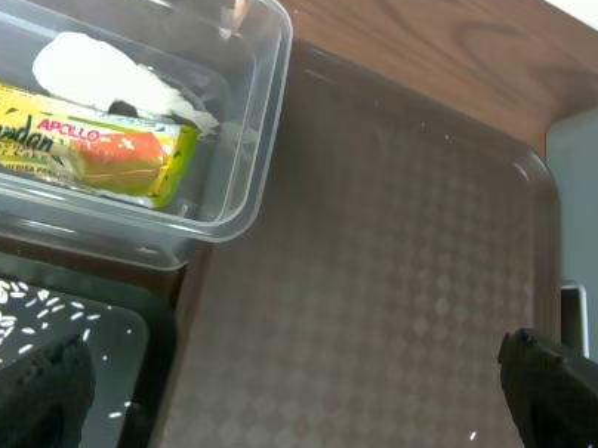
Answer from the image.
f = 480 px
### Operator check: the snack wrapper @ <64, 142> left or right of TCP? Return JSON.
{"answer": "left"}

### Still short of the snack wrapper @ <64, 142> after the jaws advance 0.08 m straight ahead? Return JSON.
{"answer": true}

